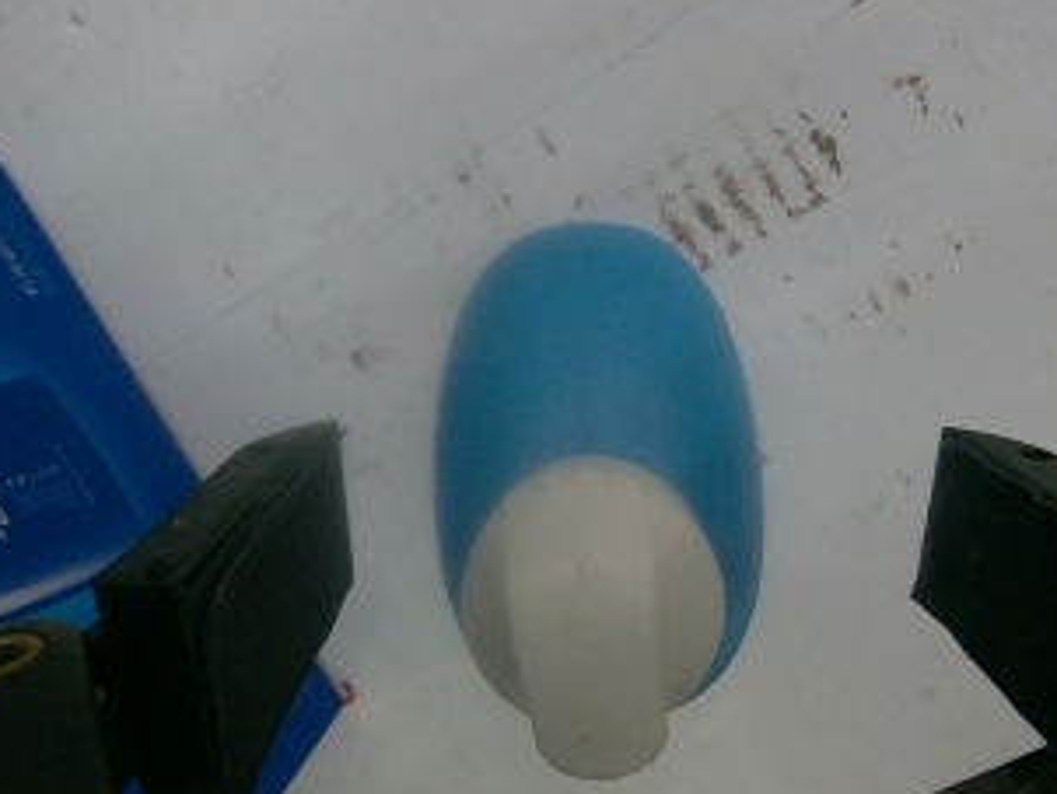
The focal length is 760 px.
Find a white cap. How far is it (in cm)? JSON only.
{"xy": [596, 592], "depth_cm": 8.3}
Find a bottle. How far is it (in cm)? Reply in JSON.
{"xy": [600, 477], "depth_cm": 9.6}
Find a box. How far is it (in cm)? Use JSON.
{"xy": [1, 466], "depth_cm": 21.4}
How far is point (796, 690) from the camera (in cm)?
29.4
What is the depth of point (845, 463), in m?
0.28
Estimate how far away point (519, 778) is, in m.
0.31
